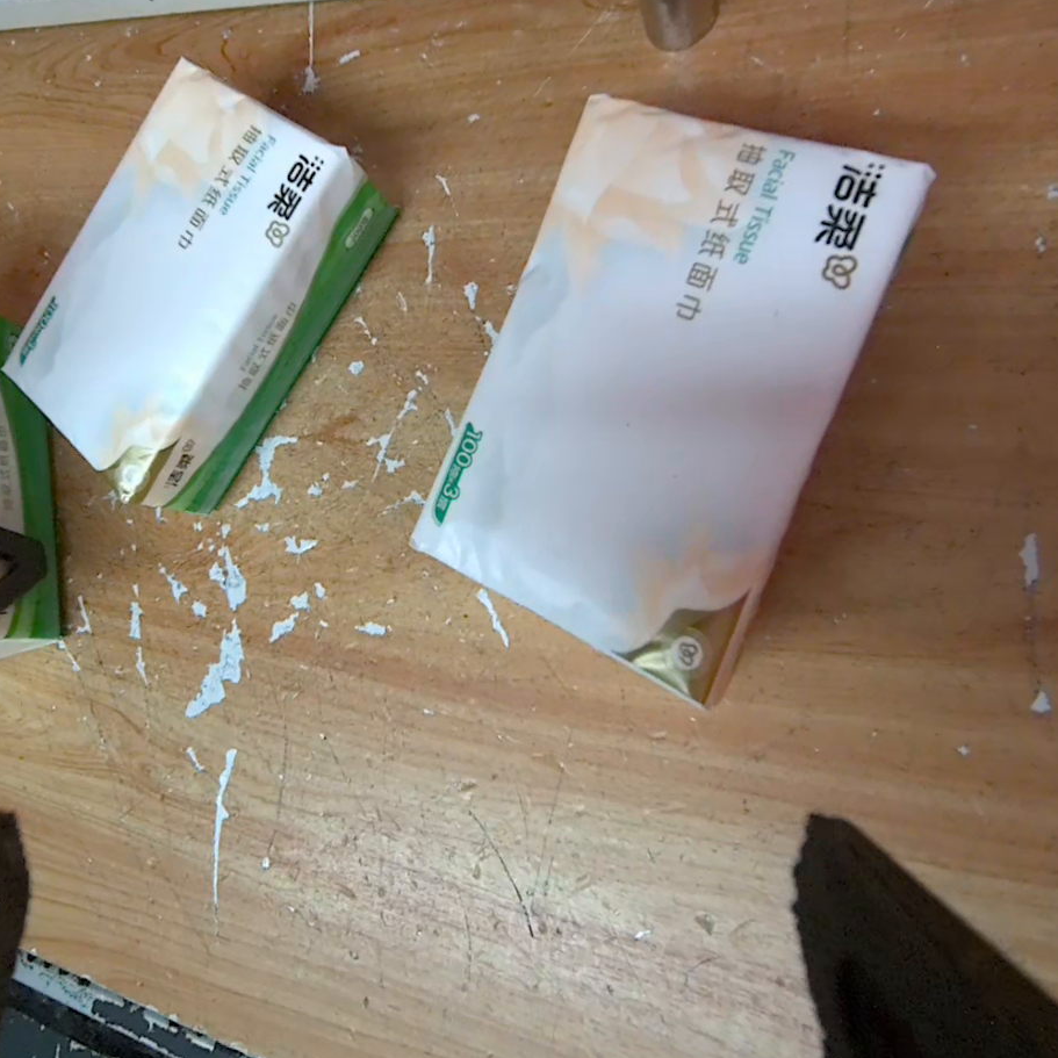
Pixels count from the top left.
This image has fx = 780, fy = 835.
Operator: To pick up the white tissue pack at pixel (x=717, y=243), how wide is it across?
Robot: 0.084 m
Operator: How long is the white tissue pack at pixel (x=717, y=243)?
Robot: 0.129 m
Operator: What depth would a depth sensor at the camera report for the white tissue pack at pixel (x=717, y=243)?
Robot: 0.199 m
